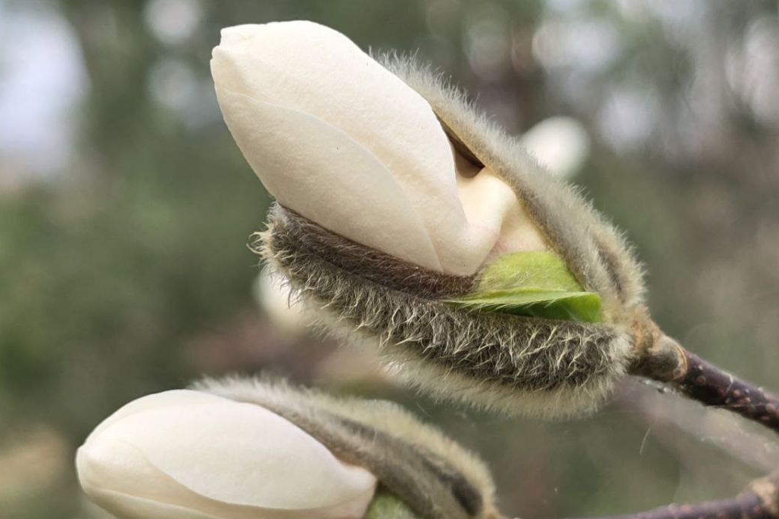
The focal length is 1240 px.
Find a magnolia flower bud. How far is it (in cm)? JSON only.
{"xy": [480, 230], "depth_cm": 11.0}
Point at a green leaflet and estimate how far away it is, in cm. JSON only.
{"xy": [533, 290], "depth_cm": 11.0}
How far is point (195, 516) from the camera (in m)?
0.115
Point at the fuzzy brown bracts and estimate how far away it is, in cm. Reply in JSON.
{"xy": [462, 333], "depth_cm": 11.0}
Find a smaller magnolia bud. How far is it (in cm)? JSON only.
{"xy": [219, 475], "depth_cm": 11.5}
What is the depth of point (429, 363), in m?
0.112
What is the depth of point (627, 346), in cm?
11.4
